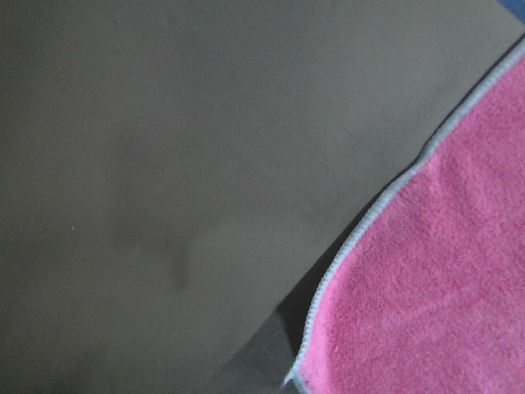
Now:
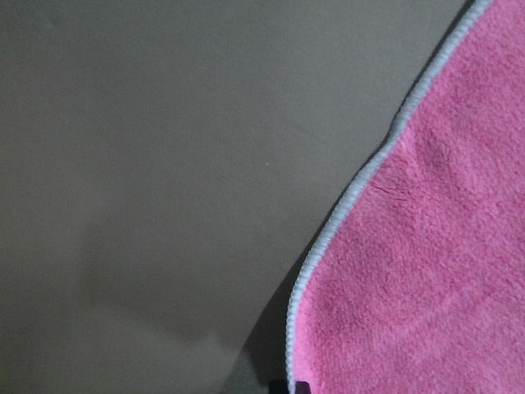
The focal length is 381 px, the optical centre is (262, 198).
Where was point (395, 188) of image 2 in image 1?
[418, 200]
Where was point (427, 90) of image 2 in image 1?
[456, 125]
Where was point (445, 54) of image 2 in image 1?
[474, 98]
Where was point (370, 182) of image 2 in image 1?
[399, 193]
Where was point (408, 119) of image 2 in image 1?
[437, 146]
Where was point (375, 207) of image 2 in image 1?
[400, 213]
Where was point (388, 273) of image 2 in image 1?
[402, 268]
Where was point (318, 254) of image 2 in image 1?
[350, 246]
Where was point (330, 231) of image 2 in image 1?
[362, 228]
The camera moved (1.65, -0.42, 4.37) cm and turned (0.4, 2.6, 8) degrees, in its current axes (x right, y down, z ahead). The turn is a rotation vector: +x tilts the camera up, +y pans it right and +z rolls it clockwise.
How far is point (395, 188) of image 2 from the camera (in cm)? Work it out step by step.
Same point in image 1: (418, 200)
Lens distortion: small
Without the rotation = (418, 200) rotated by (-0.4, -2.6, -8) degrees = (397, 182)
Disparity in y = 182 - 188 = -6 px, too small to triangulate
Depth ≈ 17.2 cm
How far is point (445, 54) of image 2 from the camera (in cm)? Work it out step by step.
Same point in image 1: (474, 98)
Lens distortion: small
Without the rotation = (474, 98) rotated by (-0.4, -2.6, -8) degrees = (436, 76)
Disparity in y = 76 - 54 = 22 px
Pixels from centre = 76 - 198 = -122 px
Depth = (focal length * move down - pixels from centre * move ahead) / disparity = (381 * (-0.42) - (-122) * 4.37) / 22 = (-160.02 - (-533.14)) / 22 = 373.12 / 22 = 17.0 cm
